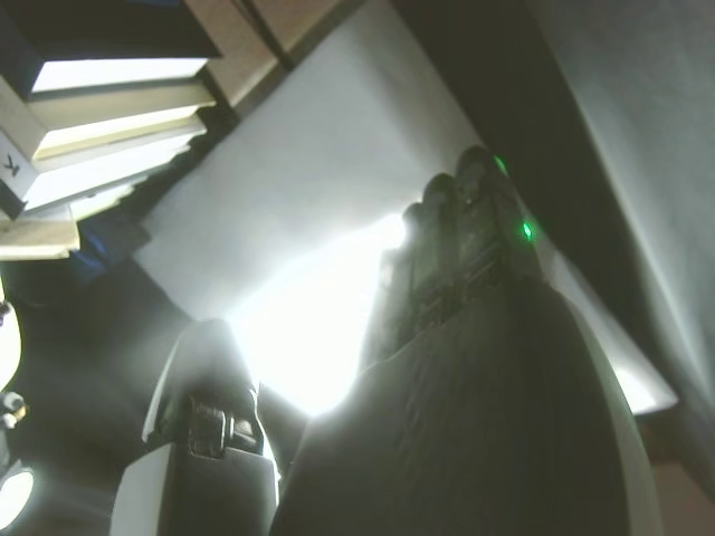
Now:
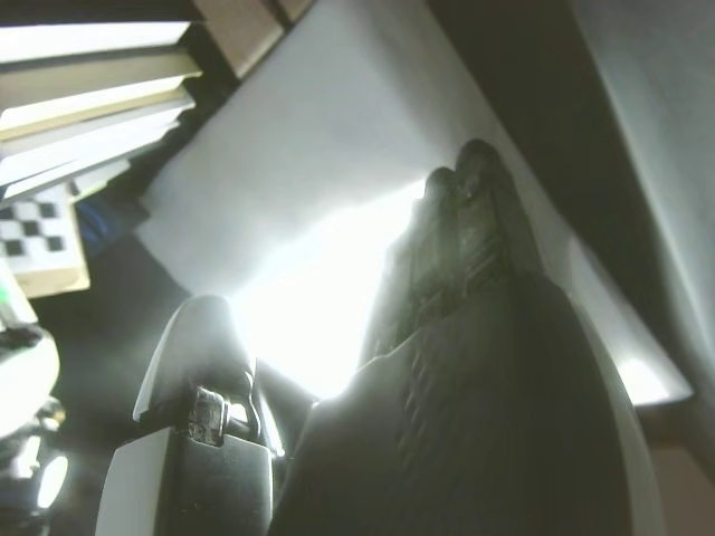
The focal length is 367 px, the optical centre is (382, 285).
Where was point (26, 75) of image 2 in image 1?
[64, 101]
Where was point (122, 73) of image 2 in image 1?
[146, 101]
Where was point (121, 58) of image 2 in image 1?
[145, 89]
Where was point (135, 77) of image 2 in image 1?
[158, 105]
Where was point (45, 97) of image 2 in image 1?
[81, 121]
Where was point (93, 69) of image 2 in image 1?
[121, 98]
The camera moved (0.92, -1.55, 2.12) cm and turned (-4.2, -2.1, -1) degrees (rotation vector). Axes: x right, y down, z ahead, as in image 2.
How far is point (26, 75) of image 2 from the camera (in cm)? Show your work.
Match in image 1: (64, 101)
Lens distortion: too large to triangulate
Estimated depth ~ 17.1 cm
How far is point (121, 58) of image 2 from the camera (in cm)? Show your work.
Match in image 1: (145, 89)
Lens distortion: small
Without the rotation = (145, 89) rotated by (4.2, 2.1, 1) degrees = (158, 54)
Parallax in x = 158 - 121 = 37 px
Pixels from centre = 158 - 382 = -224 px
Depth = (focal length * move right - pixels from centre * move ahead) / parallax = (367 * 0.92 - (-224) * 2.12) / 37 = (337.64 - (-474.88)) / 37 = 812.52 / 37 = 22.0 cm
